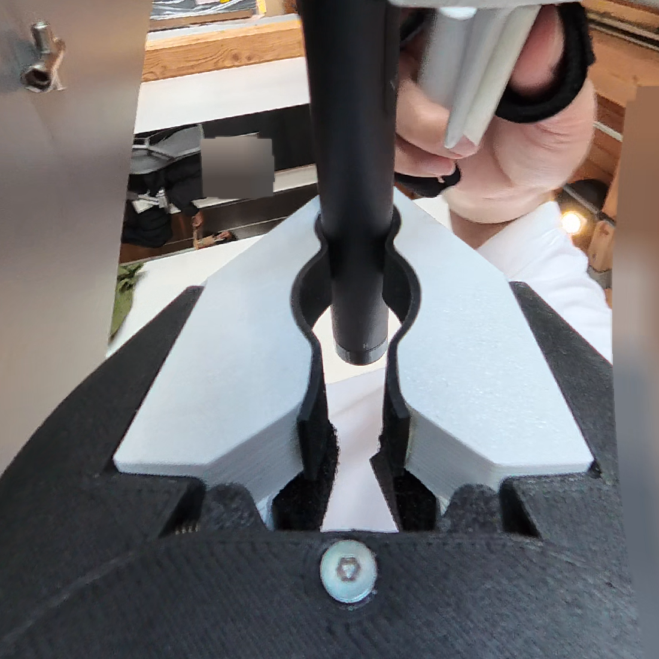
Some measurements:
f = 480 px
1. Checking: how far is the point at (127, 565) from my camera right now?
Approx. 5.9 cm.
2. Checking: how far is the point at (172, 134) from my camera right now?
Approx. 186.5 cm.
3. Checking: how far is the point at (653, 72) from my camera right now?
Approx. 194.1 cm.
4. Checking: how far is the wing bolt at (41, 58) from my camera right now?
Approx. 18.2 cm.
5. Checking: how far is the point at (225, 42) from my camera right now?
Approx. 246.8 cm.
6. Checking: how far is the point at (46, 389) from my camera right now?
Approx. 15.7 cm.
7. What's the spatial distance between the point at (225, 42) and the wing bolt at (41, 58)?
Approx. 278.8 cm.
8. please estimate depth for the point at (279, 334)
Approx. 8.7 cm.
